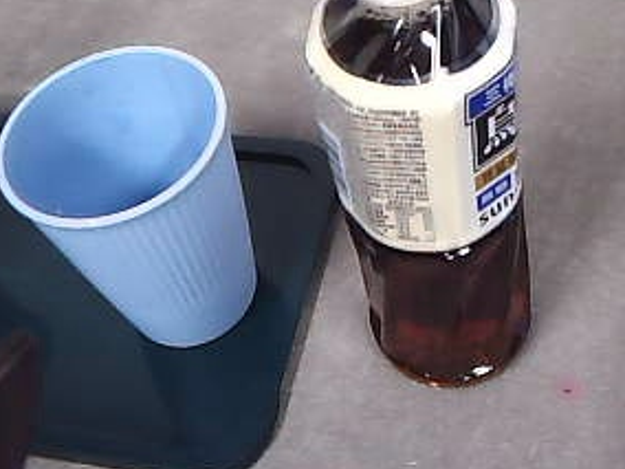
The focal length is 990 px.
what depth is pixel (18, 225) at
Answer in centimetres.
46.8 cm.
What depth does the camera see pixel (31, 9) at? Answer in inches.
21.9 in.
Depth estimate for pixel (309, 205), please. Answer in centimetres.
44.8 cm.
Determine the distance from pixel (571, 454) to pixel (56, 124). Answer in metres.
0.227 m.
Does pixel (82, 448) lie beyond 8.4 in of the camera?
Yes.
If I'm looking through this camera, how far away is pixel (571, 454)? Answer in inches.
14.6 in.
